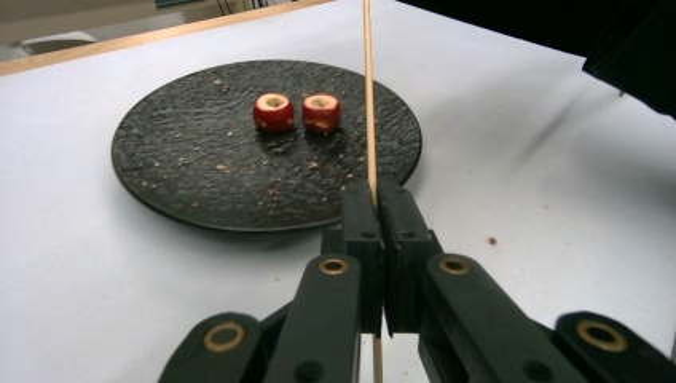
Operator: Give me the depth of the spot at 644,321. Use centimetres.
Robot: 17.4 cm
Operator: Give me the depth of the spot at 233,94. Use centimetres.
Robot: 29.1 cm
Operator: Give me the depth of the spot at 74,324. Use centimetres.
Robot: 15.8 cm
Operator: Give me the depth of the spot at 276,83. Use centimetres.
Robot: 30.6 cm
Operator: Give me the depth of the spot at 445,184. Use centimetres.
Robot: 24.5 cm
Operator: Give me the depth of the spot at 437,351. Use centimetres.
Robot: 7.0 cm
